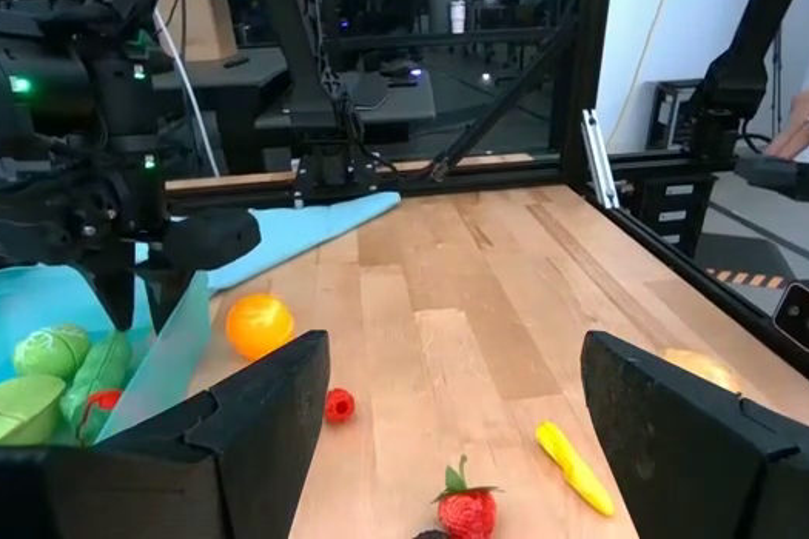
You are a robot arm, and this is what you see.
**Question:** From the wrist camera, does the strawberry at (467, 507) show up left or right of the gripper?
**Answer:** right

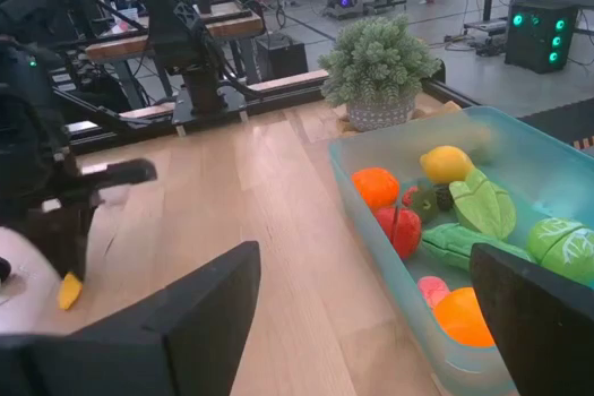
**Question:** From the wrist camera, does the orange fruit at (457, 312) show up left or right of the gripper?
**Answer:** right

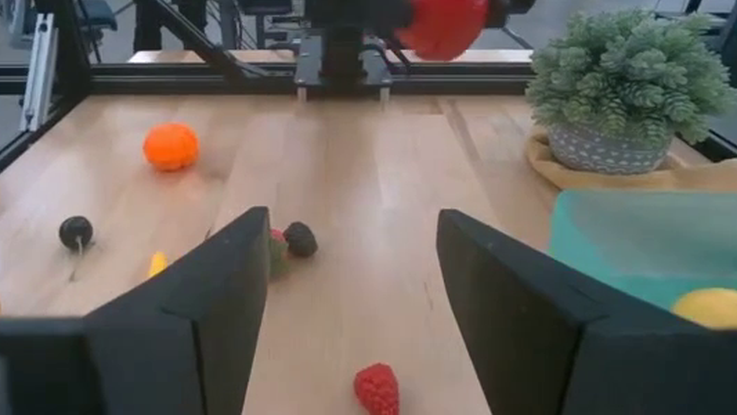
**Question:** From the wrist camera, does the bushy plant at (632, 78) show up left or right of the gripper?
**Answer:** right

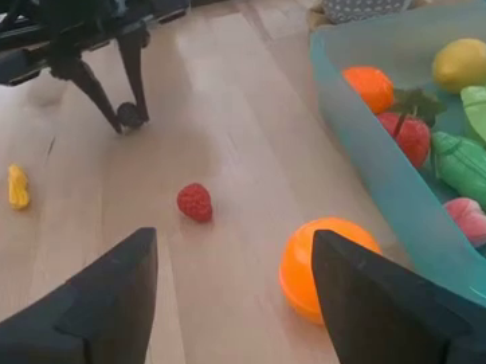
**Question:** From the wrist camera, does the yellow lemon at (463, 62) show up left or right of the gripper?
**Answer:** right

